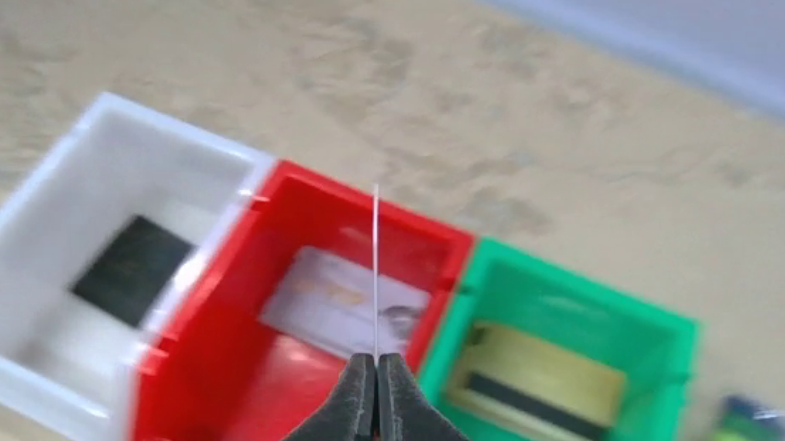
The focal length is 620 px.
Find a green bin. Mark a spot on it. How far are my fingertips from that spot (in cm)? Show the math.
Where the fingertips would meet: at (376, 365), depth: about 15.0 cm
Green bin: at (523, 292), depth: about 33.7 cm
Ahead = object depth - fingertip depth = 33.7 - 15.0 = 18.7 cm
Right of the fingertips: about 7.8 cm
Down from the fingertips: about -2.1 cm
Distance = sqrt(ahead^2 + right^2 + down^2) = sqrt(18.7^2 + 7.8^2 + (-2.1)^2) = 20.4 cm
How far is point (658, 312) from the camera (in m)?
0.309
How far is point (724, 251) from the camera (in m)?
0.420
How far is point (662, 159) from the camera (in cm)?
45.5
